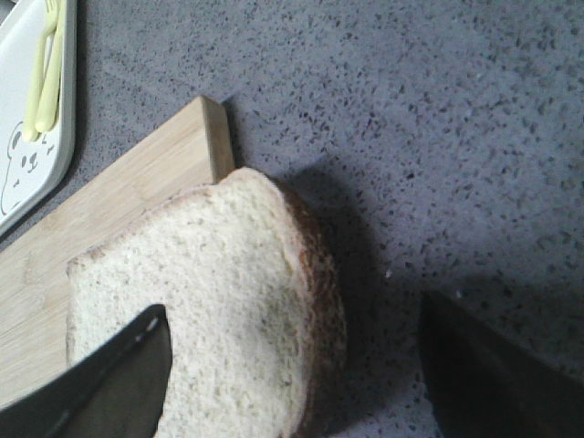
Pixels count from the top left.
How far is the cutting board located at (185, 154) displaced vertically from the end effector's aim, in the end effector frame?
0.019 metres up
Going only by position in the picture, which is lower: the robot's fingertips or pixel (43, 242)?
the robot's fingertips
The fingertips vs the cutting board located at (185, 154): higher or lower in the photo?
lower
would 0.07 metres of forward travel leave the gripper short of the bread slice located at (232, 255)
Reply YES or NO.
NO
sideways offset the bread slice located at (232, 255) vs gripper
0.023 metres to the left
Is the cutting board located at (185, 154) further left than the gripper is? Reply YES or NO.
YES
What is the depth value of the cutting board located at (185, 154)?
0.219 metres
